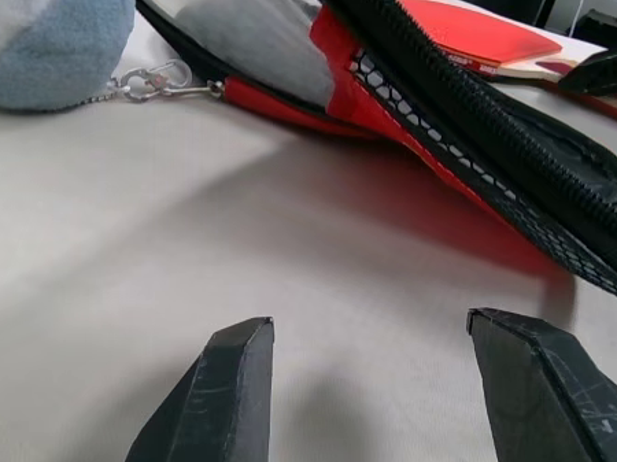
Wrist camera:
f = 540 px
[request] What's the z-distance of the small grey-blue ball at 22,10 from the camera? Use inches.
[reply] 6.8 inches
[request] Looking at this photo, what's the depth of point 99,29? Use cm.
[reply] 19.1 centimetres
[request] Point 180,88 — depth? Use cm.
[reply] 24.5 centimetres
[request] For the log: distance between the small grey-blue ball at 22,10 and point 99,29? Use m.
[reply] 0.025 metres
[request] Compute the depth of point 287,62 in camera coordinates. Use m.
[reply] 0.221 metres
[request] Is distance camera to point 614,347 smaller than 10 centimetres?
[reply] no
